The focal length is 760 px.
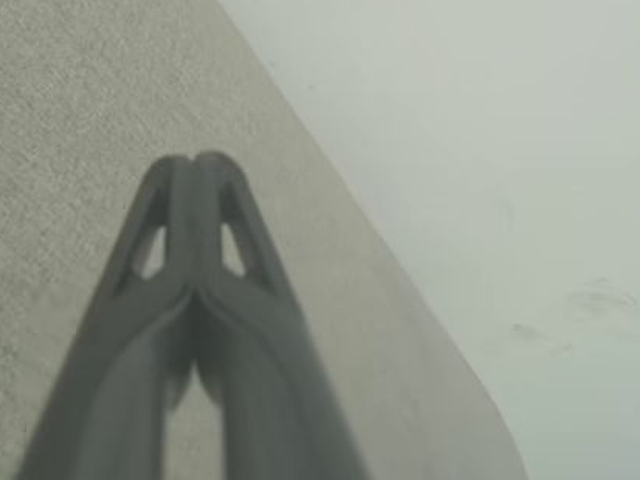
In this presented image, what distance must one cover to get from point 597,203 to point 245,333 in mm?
783

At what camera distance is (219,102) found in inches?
14.47

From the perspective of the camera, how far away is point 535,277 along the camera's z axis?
882mm

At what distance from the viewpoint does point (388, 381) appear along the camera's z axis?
448 mm

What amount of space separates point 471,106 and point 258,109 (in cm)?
35.0

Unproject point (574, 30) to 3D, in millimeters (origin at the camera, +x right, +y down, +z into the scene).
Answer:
(215, -180, 659)

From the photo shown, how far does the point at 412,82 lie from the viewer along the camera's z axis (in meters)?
0.694

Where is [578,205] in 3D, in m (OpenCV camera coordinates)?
(0.257, -0.038, 0.804)

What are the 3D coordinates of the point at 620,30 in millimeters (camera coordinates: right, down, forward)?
(254, -179, 660)

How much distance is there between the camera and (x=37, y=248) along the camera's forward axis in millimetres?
220

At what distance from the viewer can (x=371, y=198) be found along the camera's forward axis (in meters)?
0.796

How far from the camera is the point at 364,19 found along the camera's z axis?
0.645 meters

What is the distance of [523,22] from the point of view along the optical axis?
65.1 centimetres

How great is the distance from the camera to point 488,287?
891 millimetres
